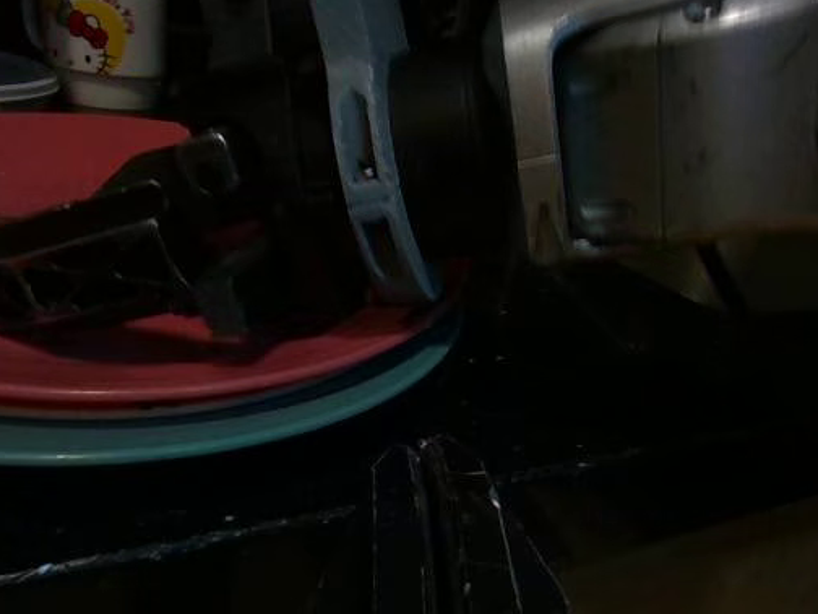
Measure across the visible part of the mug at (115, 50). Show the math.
Physical span ≈ 8.0 cm
Edges: (41, 50), (163, 50)
Apparent span = 163 − 41 = 122 px
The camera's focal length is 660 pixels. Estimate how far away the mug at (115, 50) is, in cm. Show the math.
Distance from the camera = focal length × physical span / apparent span = 660 × 8.0 / 122 = 43.3 cm
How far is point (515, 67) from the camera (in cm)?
12.6
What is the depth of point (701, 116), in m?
0.122
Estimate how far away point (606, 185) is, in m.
0.133
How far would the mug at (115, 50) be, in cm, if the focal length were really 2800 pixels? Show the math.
Distance from the camera = focal length × physical span / apparent span = 2800 × 8.0 / 122 = 183.6 cm
